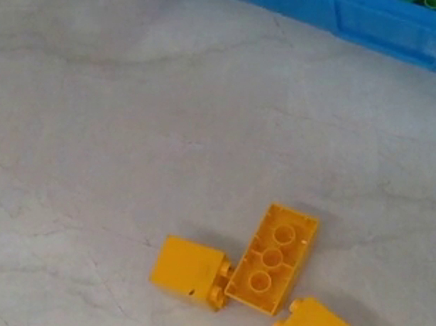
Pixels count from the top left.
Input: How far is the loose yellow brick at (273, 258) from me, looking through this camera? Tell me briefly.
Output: Close to 33 cm.
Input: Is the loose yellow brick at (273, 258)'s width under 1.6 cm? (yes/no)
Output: no
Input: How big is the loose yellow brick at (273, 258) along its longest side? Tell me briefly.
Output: About 6 cm.
